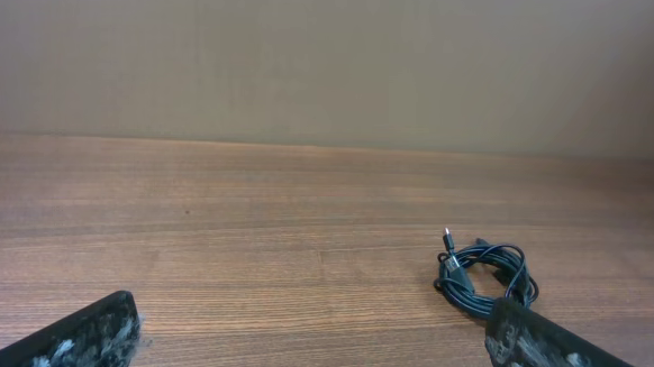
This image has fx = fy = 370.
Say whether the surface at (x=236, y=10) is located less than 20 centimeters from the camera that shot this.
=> no
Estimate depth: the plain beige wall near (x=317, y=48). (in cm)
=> 57.4
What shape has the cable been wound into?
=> A rough ring
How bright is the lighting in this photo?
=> Fairly dim
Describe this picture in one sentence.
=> A coiled black cable lies on a brown wood-grain surface in front of a plain wall, with two dark gripper fingers showing at the bottom corners.
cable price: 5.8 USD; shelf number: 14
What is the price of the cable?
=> The cable costs 5.8 USD.
